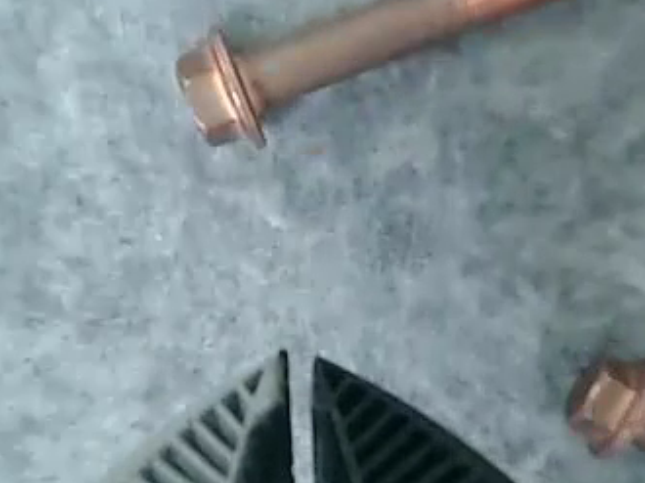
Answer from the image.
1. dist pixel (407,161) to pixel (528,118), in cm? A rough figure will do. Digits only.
2
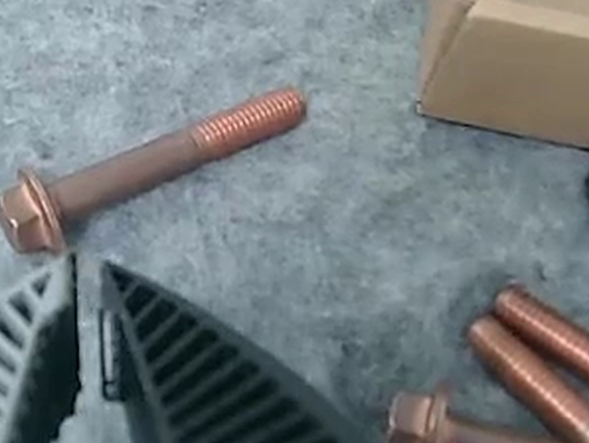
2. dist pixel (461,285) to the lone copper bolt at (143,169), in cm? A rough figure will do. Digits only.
7
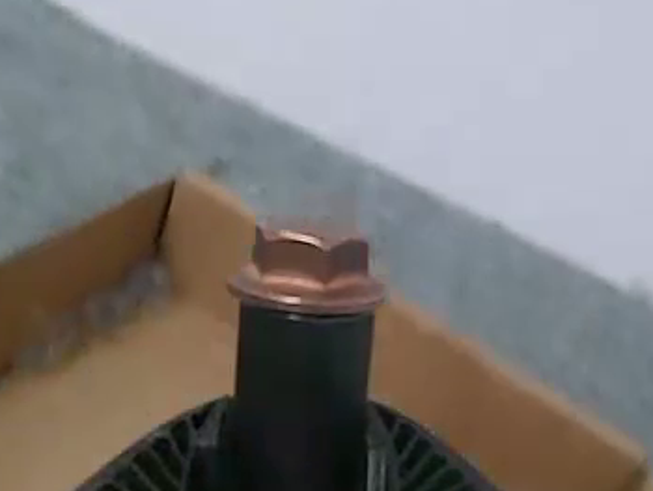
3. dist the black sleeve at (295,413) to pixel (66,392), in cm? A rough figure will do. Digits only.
17
